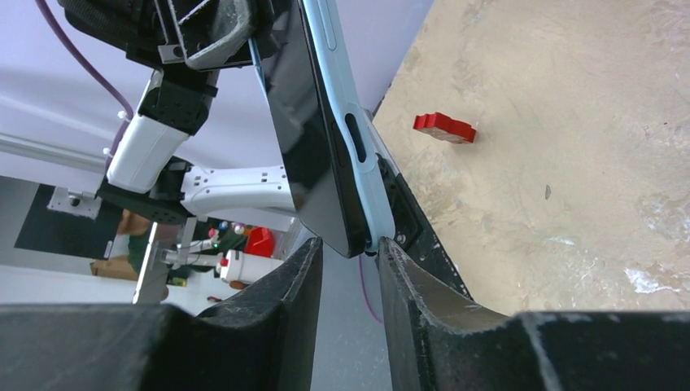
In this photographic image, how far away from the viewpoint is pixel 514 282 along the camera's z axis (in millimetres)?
355

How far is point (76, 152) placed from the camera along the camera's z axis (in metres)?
0.70

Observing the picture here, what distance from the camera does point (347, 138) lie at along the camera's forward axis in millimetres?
137

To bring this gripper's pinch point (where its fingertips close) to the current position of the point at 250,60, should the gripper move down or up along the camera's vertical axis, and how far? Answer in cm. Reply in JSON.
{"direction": "up", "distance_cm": 11.6}

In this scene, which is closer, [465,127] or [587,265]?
[587,265]

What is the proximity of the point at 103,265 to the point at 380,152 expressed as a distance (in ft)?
9.30

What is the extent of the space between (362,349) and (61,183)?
3.105 ft

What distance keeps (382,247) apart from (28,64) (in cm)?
91.9

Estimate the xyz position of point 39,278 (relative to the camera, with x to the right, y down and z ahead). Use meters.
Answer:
(-2.247, 0.560, 2.512)

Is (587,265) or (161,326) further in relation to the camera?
(587,265)

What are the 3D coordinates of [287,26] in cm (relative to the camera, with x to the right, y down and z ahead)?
(-2.6, -7.0, 14.2)

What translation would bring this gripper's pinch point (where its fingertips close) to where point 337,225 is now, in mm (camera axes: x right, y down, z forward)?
(-4, -15, 7)

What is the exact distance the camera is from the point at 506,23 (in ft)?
1.47

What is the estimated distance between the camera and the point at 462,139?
1.497 ft

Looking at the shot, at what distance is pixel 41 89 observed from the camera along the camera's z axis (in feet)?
2.42

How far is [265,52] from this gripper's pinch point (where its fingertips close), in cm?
10.6

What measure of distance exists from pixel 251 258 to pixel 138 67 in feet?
1.72

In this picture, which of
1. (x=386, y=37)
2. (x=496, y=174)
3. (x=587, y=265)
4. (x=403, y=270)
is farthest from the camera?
(x=386, y=37)

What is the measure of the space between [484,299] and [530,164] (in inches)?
5.99

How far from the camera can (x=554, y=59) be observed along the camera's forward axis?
1.219ft

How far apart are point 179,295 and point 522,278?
3.03 metres

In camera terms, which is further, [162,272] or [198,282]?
[198,282]

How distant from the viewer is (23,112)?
77.1 centimetres

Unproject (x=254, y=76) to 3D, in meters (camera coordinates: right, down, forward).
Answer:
(-0.193, -0.246, 0.698)

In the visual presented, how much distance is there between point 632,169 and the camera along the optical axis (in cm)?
28.1

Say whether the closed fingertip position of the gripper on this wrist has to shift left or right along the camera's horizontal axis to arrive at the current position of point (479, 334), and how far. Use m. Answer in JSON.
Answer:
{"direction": "right", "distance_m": 0.017}

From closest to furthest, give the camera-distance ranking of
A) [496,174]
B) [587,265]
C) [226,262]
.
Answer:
[587,265] < [496,174] < [226,262]
